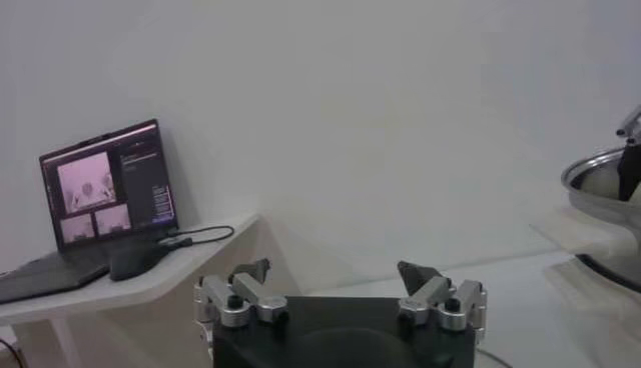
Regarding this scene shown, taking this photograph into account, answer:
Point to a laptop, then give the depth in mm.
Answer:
(106, 186), 767 mm

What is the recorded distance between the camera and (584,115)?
57.9 centimetres

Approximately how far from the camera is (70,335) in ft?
2.971

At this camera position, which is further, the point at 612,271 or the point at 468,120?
the point at 468,120

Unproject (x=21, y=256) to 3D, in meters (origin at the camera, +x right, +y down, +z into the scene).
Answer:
(-0.818, 0.193, 0.888)

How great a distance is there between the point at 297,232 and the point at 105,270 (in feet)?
1.172

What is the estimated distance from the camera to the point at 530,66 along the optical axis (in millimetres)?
584

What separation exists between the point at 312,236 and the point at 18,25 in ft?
2.797

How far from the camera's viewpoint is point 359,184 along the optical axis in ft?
2.227

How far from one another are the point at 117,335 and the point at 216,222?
1.538ft

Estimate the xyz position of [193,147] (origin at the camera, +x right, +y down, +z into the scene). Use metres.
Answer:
(-0.287, -0.085, 0.736)

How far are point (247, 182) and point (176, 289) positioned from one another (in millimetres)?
339

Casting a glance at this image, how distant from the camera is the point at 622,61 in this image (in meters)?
0.555

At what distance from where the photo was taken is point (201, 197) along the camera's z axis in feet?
2.466

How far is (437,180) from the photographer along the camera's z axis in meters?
0.648

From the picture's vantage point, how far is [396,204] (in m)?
0.671

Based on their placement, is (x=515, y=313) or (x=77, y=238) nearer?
(x=515, y=313)

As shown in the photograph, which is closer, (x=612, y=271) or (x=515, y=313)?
(x=612, y=271)
